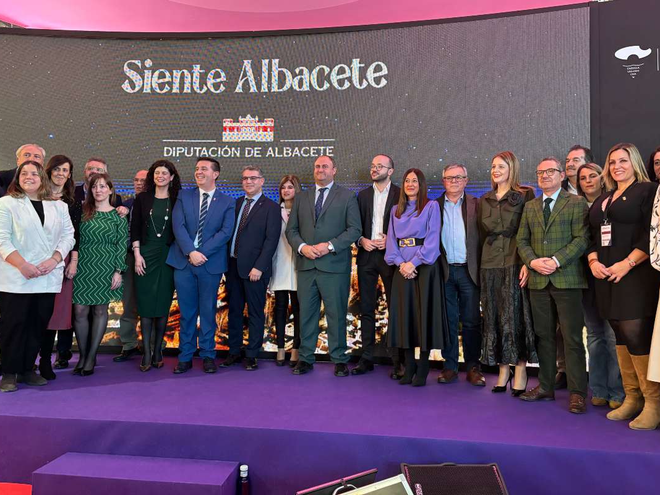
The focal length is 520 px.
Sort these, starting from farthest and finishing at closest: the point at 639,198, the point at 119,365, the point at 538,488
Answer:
the point at 119,365 > the point at 639,198 > the point at 538,488

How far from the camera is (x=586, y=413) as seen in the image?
3.00 meters

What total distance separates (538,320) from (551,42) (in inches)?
99.7

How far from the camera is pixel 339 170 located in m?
4.83

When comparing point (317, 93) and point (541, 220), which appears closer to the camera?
point (541, 220)

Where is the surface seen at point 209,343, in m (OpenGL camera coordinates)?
(-0.94, -0.75, -4.05)

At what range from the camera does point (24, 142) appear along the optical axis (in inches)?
202

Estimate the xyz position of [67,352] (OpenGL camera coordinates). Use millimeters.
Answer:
(-2104, -846, -4177)

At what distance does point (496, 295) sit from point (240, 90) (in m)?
3.15

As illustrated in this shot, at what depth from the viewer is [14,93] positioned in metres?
5.16

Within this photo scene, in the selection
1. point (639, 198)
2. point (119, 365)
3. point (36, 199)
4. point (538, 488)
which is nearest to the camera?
point (538, 488)

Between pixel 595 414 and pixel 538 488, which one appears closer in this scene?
pixel 538 488

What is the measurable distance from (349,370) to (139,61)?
11.9ft

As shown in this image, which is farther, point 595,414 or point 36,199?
point 36,199

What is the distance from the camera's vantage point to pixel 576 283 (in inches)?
122

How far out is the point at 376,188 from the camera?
417 cm

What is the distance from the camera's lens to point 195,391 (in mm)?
3396

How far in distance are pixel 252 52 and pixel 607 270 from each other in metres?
3.76

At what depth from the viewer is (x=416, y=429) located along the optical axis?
2.65 meters

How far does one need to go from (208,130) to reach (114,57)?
121cm

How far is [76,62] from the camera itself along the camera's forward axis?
5164 millimetres

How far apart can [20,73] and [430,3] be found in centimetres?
417

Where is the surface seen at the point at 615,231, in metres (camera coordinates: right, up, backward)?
(1.64, 0.09, -2.93)
